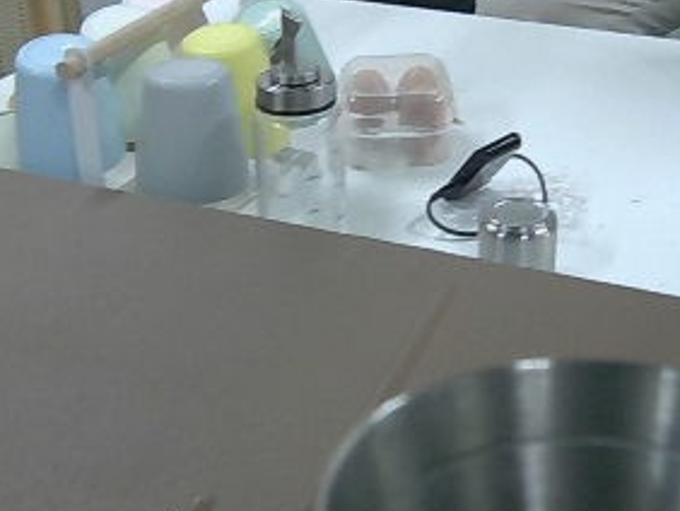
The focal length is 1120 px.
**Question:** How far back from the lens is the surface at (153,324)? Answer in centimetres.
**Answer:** 59.8 cm

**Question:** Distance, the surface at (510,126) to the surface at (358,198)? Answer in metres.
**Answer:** 0.200 m

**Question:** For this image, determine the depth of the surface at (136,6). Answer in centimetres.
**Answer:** 83.8 cm

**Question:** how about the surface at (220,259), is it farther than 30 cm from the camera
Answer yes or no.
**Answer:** yes

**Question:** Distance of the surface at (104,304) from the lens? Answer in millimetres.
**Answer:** 616 mm

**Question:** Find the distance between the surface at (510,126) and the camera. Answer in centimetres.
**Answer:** 103.4 cm

